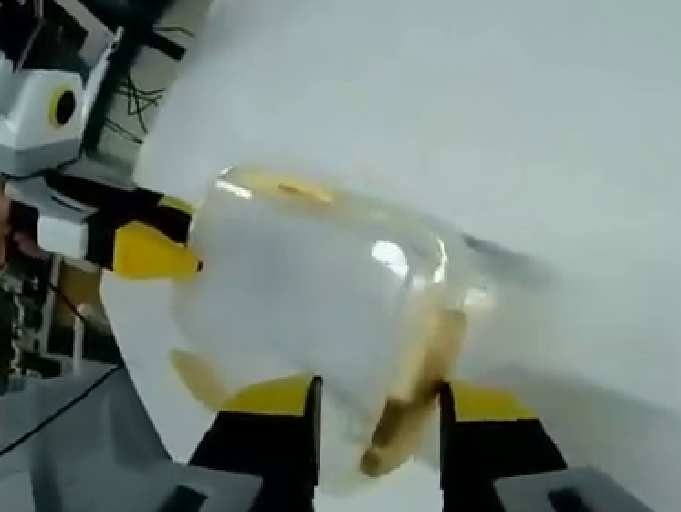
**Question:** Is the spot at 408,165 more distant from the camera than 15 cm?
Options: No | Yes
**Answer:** Yes

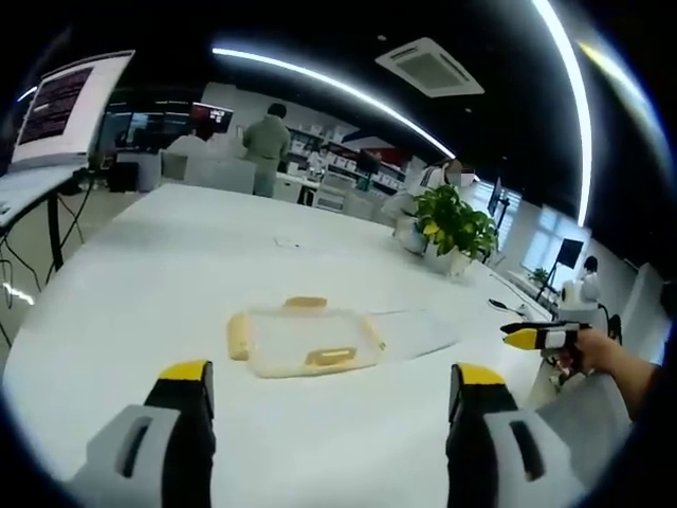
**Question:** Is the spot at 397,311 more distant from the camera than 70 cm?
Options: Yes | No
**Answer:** No

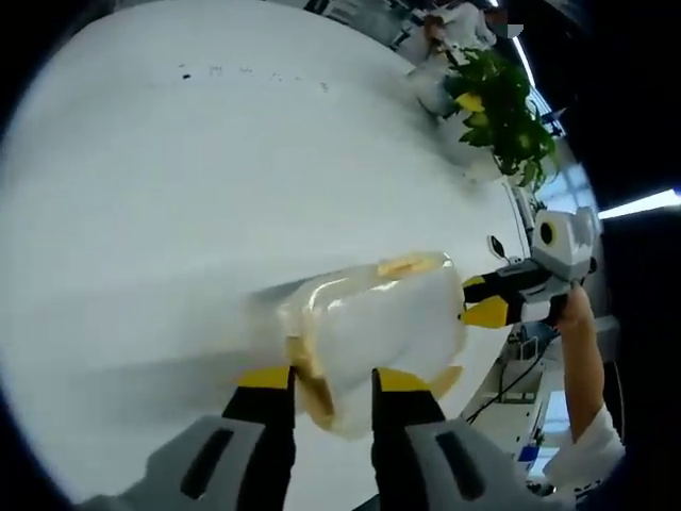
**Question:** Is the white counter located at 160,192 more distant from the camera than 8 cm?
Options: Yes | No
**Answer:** Yes

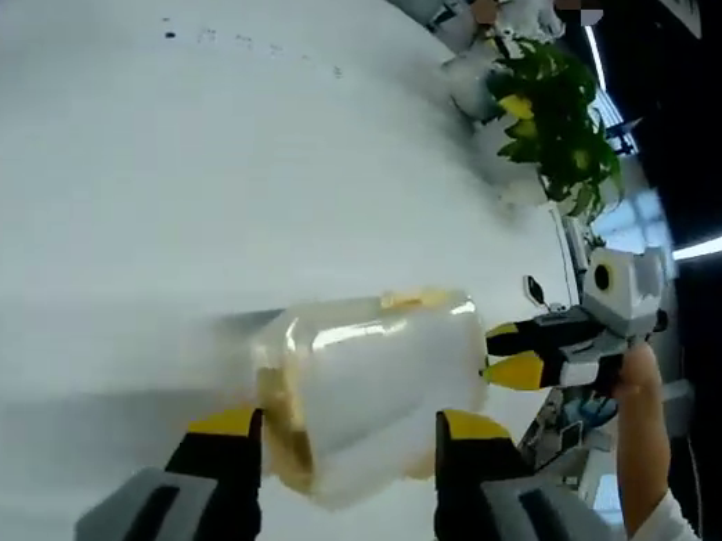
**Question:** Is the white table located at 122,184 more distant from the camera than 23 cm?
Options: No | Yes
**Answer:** No

